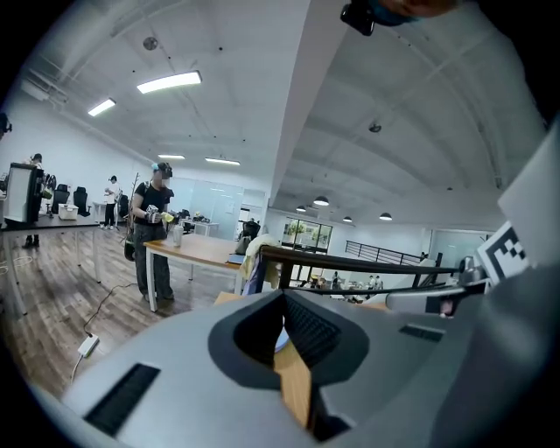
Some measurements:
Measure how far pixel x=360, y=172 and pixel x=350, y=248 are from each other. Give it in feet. 14.3
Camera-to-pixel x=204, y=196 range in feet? 14.7
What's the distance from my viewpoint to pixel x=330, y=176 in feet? 14.5
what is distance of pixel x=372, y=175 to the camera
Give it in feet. 12.1
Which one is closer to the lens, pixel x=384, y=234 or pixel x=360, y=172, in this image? pixel x=360, y=172
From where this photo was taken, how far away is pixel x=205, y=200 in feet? 14.7
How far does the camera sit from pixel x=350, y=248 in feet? 21.9
